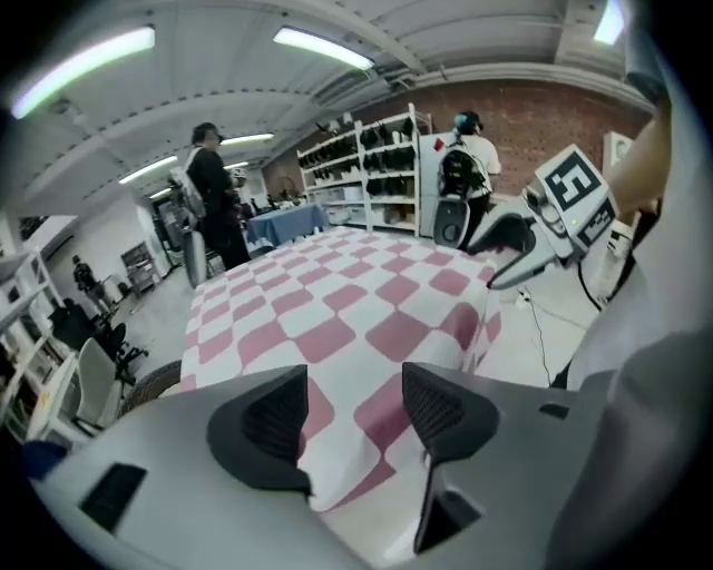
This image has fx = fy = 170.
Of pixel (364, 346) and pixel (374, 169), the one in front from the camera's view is pixel (364, 346).
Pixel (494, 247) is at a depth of 201 millimeters.
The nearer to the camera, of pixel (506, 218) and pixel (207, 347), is pixel (506, 218).
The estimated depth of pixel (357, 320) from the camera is 279 millimeters.
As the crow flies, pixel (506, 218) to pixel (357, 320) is 273 millimeters.
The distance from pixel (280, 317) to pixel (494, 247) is 383 millimeters.
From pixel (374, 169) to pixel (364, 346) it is 3085 millimeters.
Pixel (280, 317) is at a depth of 308 millimeters.
